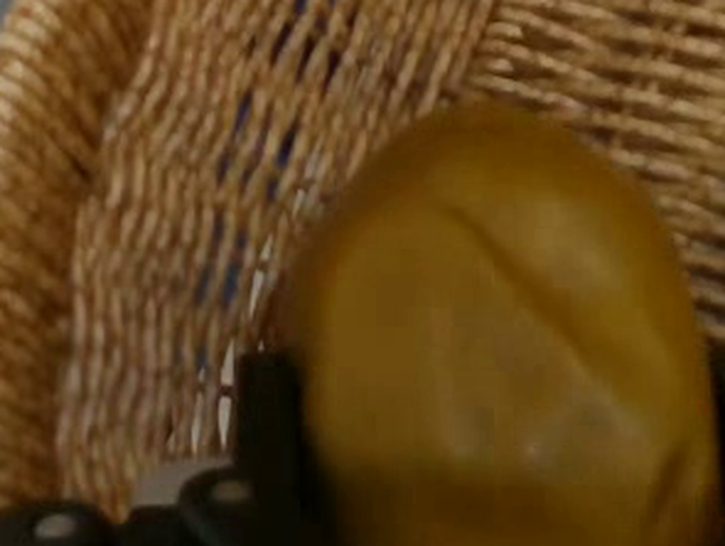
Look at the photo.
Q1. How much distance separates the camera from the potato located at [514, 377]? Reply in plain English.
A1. Maybe 15.9 cm.

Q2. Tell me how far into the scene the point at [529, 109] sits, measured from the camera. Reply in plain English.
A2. Looks like 23.8 cm.

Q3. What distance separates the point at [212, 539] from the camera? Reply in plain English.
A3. The depth is 12.7 cm.

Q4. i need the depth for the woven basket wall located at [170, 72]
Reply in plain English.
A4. Around 21.2 cm.

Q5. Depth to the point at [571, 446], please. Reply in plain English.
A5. Its depth is about 15.6 cm.

